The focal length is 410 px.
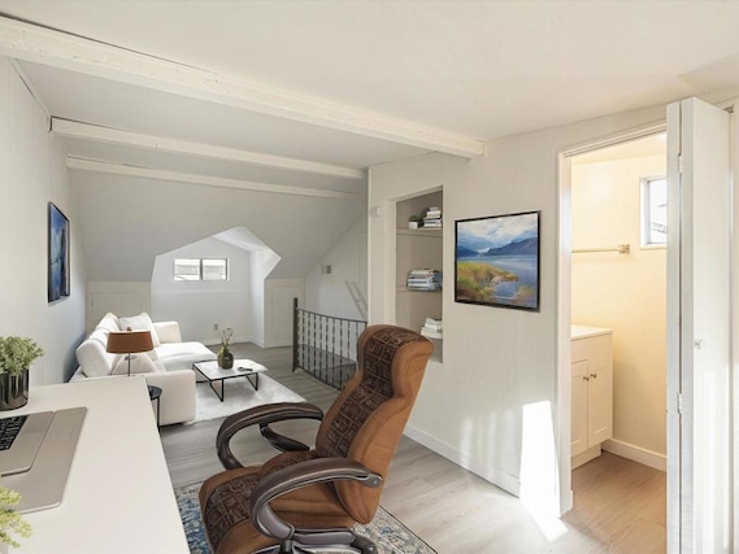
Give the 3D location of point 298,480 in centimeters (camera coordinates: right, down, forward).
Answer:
(-25, 71, 142)

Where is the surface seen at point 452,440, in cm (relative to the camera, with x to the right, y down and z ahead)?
(66, 130, 323)

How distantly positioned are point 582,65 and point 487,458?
99.5 inches

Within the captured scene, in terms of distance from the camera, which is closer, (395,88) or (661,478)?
(395,88)

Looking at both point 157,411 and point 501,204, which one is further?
point 157,411

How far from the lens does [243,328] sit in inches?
325

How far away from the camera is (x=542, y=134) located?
260 cm

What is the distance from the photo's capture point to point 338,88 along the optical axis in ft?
6.96

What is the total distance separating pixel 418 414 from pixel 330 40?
9.71ft

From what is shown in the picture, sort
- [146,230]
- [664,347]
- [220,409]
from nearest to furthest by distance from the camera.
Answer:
[664,347], [220,409], [146,230]

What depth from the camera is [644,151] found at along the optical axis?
9.97 ft

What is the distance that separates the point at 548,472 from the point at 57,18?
10.9 feet

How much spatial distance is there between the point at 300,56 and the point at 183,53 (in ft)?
1.67

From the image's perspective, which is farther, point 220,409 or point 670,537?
point 220,409

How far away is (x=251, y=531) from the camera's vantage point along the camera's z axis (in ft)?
4.83

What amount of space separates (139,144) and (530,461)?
357 centimetres

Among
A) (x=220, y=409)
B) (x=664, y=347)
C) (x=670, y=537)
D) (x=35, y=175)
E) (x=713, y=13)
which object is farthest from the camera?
(x=220, y=409)

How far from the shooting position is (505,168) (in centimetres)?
283

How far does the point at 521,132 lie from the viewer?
8.87 feet

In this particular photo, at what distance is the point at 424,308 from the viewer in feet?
13.6

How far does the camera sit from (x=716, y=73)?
1774 millimetres

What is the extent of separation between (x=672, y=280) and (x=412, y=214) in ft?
8.65

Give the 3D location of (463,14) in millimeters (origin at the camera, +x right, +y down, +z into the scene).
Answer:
(332, -927, 1436)
